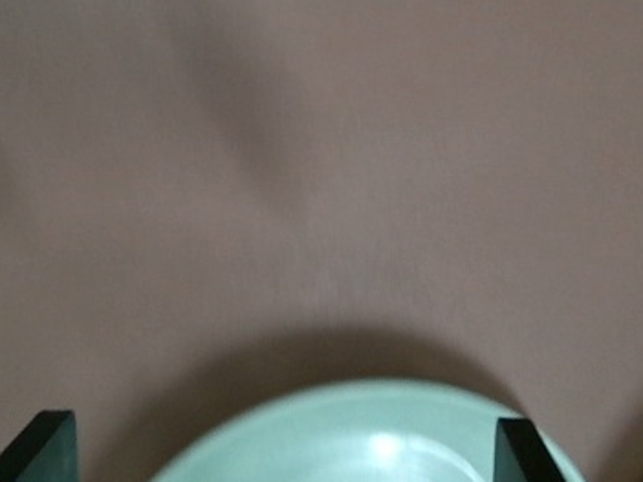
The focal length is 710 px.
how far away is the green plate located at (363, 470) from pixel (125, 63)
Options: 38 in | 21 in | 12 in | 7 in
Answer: 7 in
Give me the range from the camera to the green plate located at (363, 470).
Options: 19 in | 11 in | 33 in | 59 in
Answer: 11 in
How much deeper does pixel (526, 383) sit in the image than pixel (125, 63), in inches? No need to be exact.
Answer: 2 in
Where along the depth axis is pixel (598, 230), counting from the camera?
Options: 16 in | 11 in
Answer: 11 in
